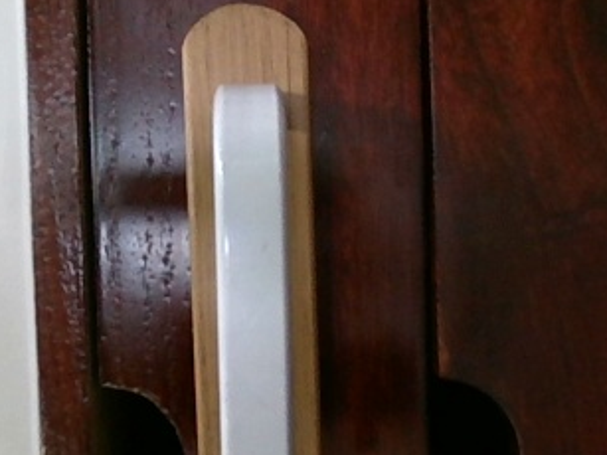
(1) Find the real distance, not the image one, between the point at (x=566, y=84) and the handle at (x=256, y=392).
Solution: 10.2 centimetres.
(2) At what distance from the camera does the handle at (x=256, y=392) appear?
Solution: 15.3 centimetres.
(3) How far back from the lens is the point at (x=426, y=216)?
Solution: 18.2 centimetres.
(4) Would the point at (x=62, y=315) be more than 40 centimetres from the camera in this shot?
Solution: No.
